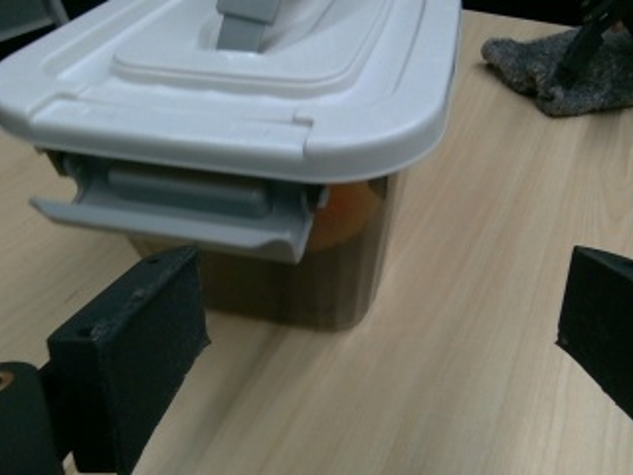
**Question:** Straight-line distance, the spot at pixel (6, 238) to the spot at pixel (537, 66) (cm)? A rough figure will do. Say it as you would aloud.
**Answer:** Forty-four centimetres

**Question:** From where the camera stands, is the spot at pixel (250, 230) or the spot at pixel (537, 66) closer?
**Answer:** The spot at pixel (250, 230)

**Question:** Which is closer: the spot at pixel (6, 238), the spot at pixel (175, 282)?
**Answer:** The spot at pixel (175, 282)

